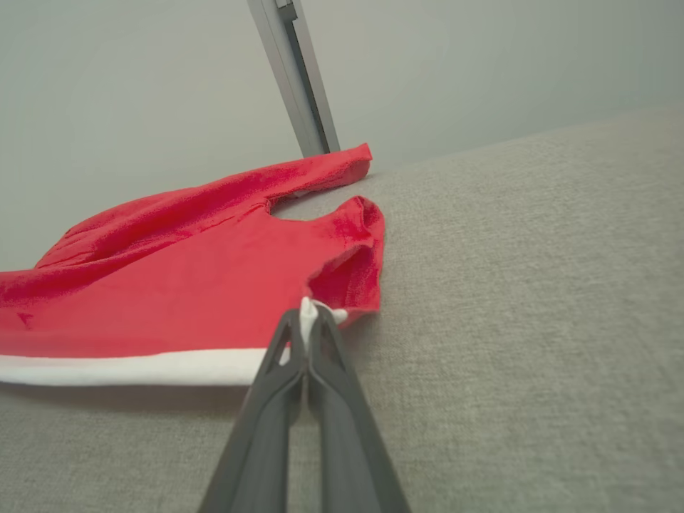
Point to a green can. no green can visible
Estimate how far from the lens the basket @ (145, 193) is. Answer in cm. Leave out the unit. not found
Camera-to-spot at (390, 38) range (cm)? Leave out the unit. 50.9
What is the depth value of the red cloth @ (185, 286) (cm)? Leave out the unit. 20.4
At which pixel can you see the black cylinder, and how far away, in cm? not in frame
